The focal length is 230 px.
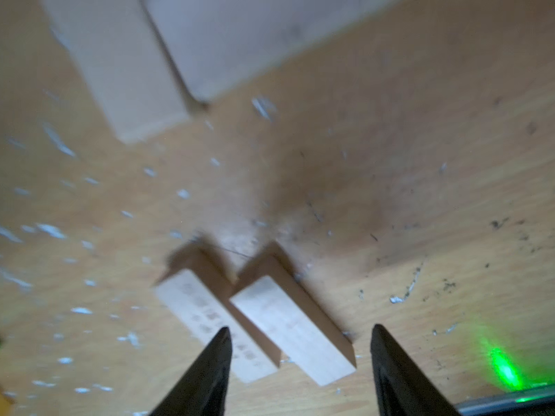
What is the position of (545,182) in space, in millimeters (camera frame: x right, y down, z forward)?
(108, -9, 86)

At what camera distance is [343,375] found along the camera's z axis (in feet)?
0.387

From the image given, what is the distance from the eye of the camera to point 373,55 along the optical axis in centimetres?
7.8

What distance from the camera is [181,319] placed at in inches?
4.50

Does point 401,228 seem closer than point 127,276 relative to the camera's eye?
Yes

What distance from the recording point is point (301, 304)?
10.8cm

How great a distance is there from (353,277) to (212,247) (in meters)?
0.070

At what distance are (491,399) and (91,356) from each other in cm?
25.2

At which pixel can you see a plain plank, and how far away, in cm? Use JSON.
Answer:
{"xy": [294, 334], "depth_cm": 11.0}

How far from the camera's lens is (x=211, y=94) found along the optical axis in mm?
78

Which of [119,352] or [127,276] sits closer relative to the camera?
[127,276]

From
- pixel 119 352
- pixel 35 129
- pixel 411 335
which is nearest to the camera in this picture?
pixel 35 129

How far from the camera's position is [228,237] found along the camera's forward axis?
11.1 cm

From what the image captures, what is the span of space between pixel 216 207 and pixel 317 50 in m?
0.070

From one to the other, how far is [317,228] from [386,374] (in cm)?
5.5

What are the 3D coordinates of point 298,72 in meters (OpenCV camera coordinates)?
(0.008, -0.045, 0.083)

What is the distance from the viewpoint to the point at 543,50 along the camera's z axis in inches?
2.81

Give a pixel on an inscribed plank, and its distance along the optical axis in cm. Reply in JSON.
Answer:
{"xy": [203, 317], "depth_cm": 11.3}

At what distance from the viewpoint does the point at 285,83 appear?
8.5 cm
